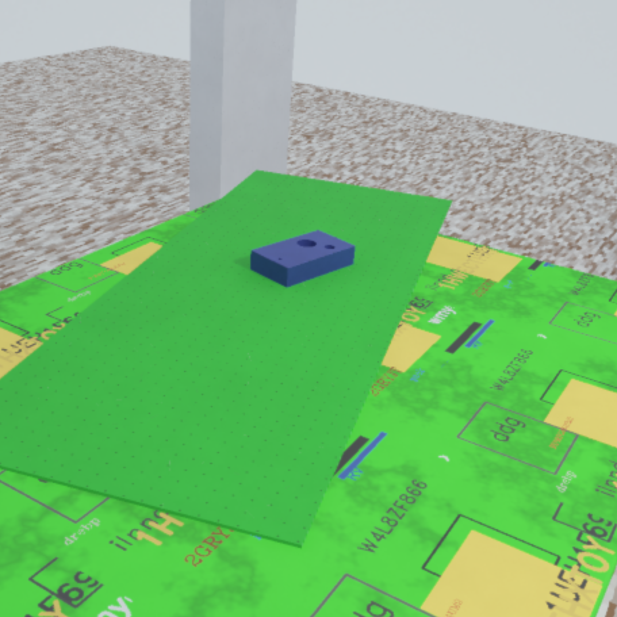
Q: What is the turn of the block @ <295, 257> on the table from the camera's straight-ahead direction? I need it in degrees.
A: ~43°
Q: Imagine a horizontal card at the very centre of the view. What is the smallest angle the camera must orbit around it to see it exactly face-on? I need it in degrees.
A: ~63°
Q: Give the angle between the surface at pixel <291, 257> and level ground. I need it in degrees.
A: ~1°
